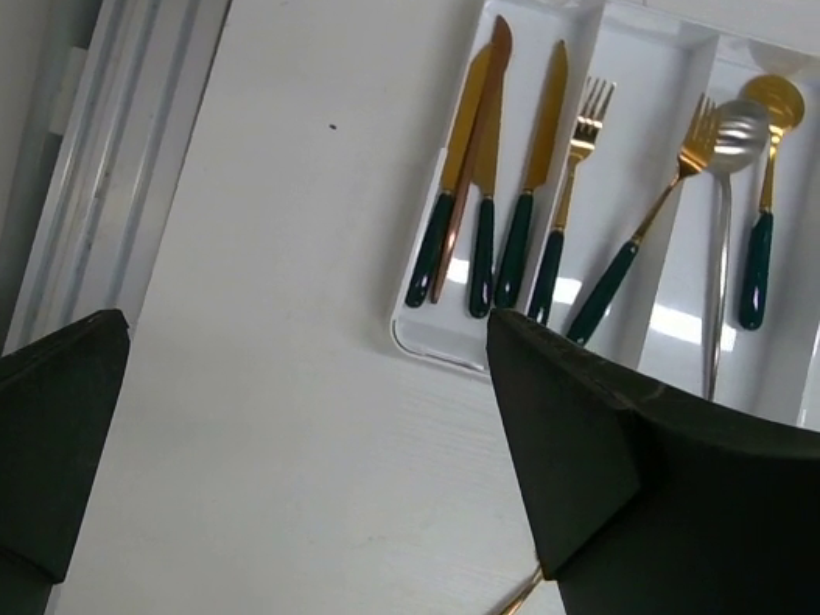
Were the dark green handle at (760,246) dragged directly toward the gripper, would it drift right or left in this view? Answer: Left.
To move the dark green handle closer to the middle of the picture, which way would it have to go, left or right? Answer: Left.
